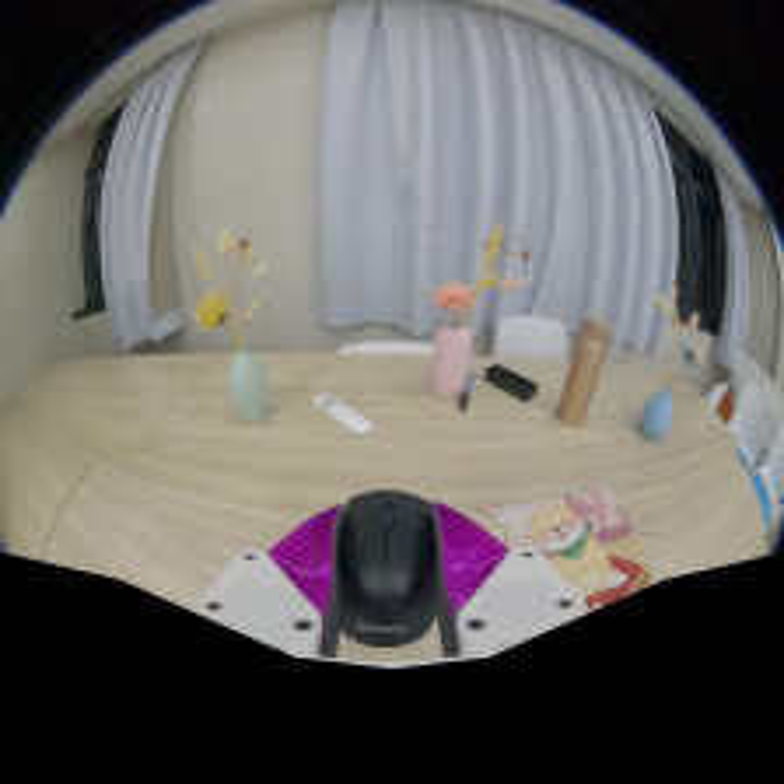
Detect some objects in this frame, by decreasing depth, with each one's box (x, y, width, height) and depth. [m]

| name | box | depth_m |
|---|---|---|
| white chair | [494, 315, 73, 45] | 1.122 |
| white remote control | [312, 392, 62, 42] | 0.569 |
| pink vase | [434, 326, 38, 73] | 0.555 |
| blue vase | [228, 354, 42, 70] | 0.464 |
| brown cylindrical bottle | [556, 318, 56, 109] | 0.456 |
| yellow flower | [196, 290, 32, 42] | 0.406 |

